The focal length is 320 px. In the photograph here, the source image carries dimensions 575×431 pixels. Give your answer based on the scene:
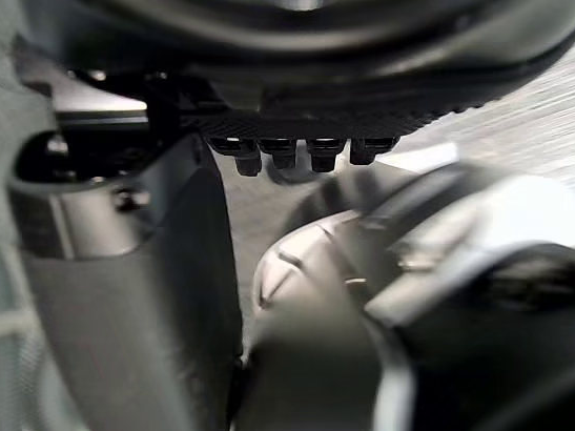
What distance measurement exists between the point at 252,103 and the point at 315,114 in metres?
0.01

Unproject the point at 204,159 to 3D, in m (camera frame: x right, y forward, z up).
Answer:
(-0.017, 0.066, 0.011)

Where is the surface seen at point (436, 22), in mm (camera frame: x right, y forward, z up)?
(20, 44, 26)

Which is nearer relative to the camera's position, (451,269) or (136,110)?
(136,110)

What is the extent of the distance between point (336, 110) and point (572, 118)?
2.034ft

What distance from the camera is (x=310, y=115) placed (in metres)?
0.07

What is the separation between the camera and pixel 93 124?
0.05 m

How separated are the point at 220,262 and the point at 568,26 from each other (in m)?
0.07

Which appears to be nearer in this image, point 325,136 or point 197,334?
point 197,334

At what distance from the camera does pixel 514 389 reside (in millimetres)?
50

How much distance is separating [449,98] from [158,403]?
77 mm

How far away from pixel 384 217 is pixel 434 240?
6.4 cm

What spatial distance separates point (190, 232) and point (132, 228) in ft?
0.04

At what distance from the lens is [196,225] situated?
0.204 feet

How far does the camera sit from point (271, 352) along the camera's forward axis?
7.4 cm

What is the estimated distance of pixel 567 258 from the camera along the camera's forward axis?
0.09m

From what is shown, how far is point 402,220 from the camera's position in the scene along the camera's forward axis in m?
0.14

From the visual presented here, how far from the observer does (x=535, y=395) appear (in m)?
0.06

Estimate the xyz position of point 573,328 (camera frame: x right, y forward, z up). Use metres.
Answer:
(0.069, 0.072, -0.027)

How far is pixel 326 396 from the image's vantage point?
0.06 metres

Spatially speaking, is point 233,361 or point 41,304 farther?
point 233,361
